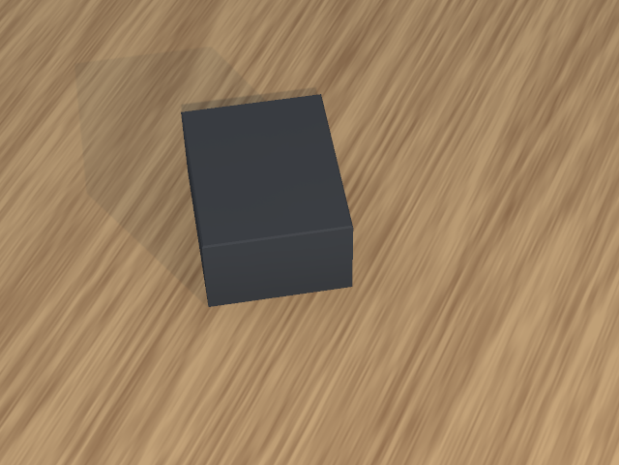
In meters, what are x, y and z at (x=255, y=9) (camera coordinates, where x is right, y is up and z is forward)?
(-0.030, 0.126, 0.829)

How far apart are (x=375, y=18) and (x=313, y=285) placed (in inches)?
7.64

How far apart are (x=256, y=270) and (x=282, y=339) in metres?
0.035

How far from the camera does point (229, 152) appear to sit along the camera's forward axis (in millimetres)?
698

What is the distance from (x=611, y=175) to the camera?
74.7 centimetres

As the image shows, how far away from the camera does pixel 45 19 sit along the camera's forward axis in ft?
2.709

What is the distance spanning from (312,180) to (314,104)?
0.049 meters

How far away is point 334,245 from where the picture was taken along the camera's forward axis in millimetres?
677

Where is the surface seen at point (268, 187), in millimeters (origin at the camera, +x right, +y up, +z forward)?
(-19, 21, 684)

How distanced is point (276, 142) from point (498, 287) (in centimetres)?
12.7

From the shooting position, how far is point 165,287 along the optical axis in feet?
2.317

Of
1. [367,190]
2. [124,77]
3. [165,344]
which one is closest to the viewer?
[165,344]

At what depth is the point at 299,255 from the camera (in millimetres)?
678

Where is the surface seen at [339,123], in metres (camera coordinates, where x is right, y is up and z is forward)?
(0.016, 0.057, 0.773)

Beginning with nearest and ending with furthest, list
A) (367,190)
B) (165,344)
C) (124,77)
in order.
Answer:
1. (165,344)
2. (367,190)
3. (124,77)

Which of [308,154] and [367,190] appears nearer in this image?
[308,154]

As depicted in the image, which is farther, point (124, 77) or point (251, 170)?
point (124, 77)

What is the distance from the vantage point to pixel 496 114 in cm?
77.5

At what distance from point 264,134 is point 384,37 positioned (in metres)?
0.139

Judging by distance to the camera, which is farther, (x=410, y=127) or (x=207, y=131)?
(x=410, y=127)

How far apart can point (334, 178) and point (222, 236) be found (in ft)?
0.201

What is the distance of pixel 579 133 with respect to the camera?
766mm

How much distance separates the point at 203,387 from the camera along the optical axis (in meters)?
0.670
